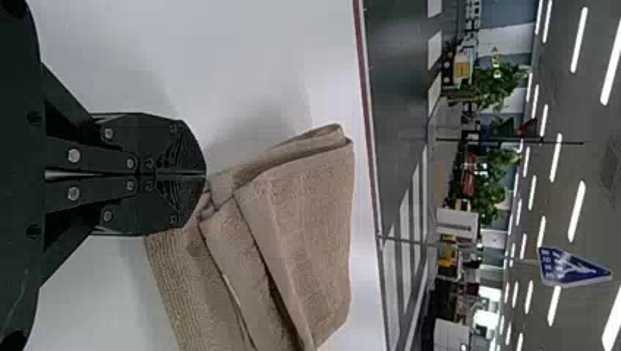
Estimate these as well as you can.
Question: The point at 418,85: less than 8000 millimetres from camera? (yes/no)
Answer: yes

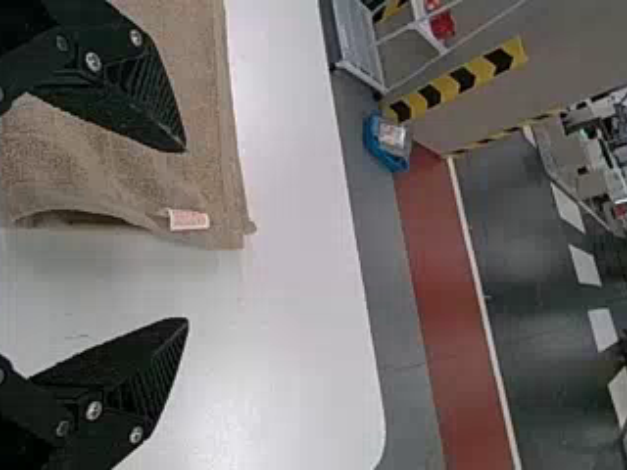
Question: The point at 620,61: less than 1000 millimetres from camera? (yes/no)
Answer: no

